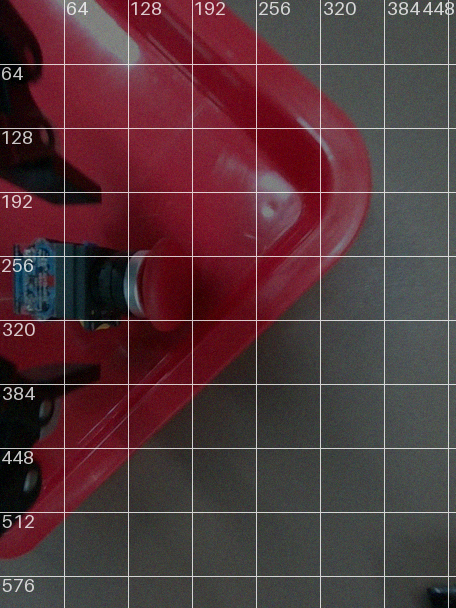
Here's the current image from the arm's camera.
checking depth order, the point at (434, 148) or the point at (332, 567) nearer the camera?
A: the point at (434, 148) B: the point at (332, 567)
A

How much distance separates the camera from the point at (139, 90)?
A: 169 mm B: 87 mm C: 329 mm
A

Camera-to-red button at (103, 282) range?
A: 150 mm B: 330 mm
A

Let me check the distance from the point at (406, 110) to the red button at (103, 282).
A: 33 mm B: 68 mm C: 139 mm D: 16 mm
C

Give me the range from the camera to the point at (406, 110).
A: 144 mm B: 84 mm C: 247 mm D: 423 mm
A

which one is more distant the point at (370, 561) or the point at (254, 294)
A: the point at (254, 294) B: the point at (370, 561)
B

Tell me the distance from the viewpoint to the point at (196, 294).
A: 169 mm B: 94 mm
A

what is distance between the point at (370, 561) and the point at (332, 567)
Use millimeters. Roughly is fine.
17 mm

